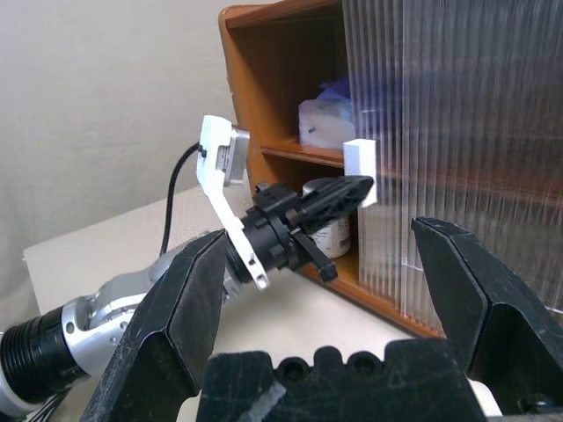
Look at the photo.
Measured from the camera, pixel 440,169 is 0.233 m away.
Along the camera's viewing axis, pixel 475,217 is 0.227 m out.
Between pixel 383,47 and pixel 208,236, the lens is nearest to pixel 208,236.
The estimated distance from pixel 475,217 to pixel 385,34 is 0.136 m.
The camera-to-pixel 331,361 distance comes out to 0.064 m.
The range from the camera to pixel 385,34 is 0.229 m.
